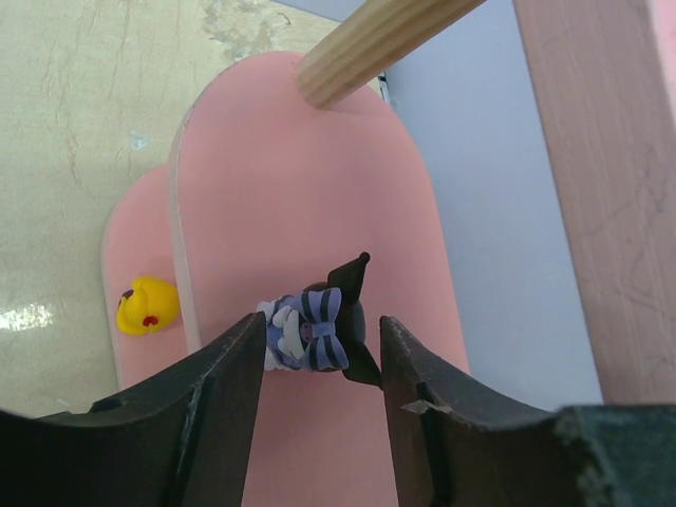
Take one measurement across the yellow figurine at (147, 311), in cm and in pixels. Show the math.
Actual size ≈ 3.7 cm
Endpoints: (147, 277), (147, 333)
Size in pixels = 333 − 277 = 56 px
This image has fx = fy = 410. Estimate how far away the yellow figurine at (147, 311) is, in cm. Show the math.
Depth = focal length × actual size ÷ size in pixels = 410 × 3.7 ÷ 56 = 27.1 cm
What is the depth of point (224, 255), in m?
0.179
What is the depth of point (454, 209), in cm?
58.3
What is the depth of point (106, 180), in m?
0.332
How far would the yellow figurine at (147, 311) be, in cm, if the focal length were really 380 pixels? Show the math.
Depth = focal length × actual size ÷ size in pixels = 380 × 3.7 ÷ 56 = 25.1 cm
